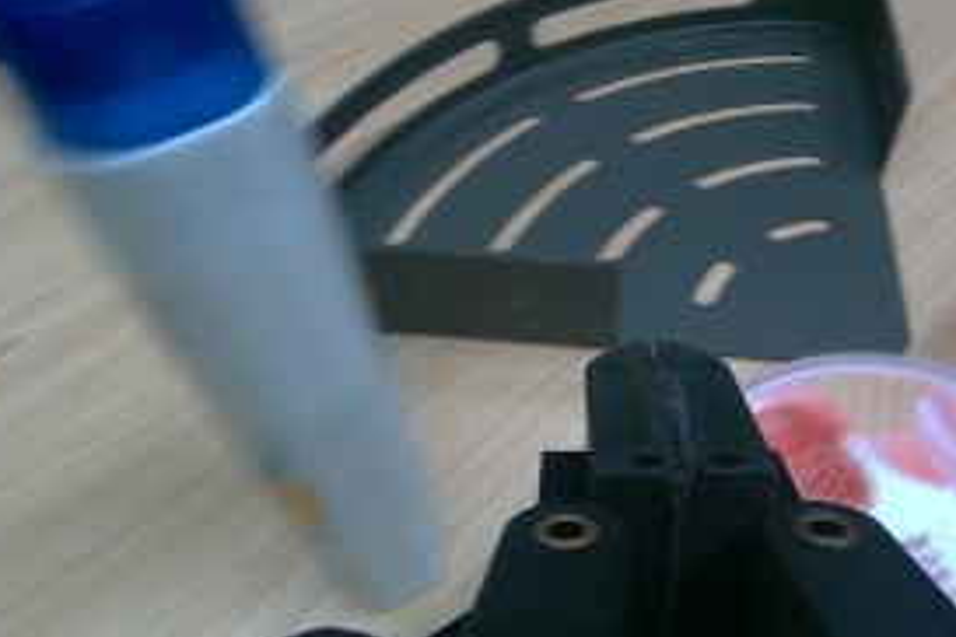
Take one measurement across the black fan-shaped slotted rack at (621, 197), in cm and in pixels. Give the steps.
Real size ≈ 21.9 cm
Opposite edges: (355, 161), (880, 161)
Size in the image = 880 - 355 = 525 px
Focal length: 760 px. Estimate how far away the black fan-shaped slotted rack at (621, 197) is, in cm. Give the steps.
Depth = focal length * real size / size in the image = 760 * 21.9 / 525 = 31.7 cm
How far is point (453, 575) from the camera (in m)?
0.215
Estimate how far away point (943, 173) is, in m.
0.318
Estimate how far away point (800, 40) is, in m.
0.377
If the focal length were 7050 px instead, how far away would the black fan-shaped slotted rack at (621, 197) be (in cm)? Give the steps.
Depth = focal length * real size / size in the image = 7050 * 21.9 / 525 = 294.1 cm
